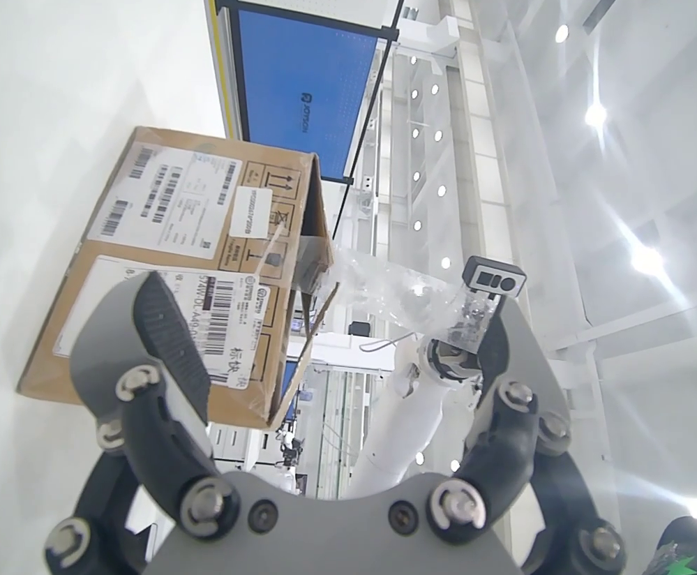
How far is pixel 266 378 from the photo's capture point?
22.6 centimetres

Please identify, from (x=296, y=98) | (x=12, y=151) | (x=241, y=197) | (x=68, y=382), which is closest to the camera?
(x=12, y=151)

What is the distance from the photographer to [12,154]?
0.553 ft

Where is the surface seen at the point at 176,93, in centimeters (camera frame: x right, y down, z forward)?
(-19.3, -21.9, 35.5)

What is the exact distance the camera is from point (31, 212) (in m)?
0.190

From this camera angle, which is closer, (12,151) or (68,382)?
(12,151)

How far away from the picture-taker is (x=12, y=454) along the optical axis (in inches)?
7.74

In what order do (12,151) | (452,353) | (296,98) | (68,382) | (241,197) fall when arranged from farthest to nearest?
1. (296,98)
2. (452,353)
3. (241,197)
4. (68,382)
5. (12,151)

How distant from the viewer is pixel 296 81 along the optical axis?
2.428 metres

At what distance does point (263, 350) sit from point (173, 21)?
1.145 feet

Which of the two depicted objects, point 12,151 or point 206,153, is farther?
point 206,153

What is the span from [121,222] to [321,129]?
9.477ft

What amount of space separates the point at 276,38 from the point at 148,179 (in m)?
2.475

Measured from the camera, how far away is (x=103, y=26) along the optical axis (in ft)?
0.720

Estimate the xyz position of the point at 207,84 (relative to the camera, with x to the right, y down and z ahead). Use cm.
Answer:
(-19.6, -28.3, 44.2)

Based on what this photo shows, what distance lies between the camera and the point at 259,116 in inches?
107.11

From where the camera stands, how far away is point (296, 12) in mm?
1992

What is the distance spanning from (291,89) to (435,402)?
2696mm

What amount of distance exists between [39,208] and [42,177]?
0.066 feet

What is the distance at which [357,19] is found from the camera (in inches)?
79.67

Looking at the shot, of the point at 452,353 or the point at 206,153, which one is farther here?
the point at 452,353

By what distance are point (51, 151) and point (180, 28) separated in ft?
0.776

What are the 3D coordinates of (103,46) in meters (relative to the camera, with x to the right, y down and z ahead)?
(-0.181, -0.178, 0.224)
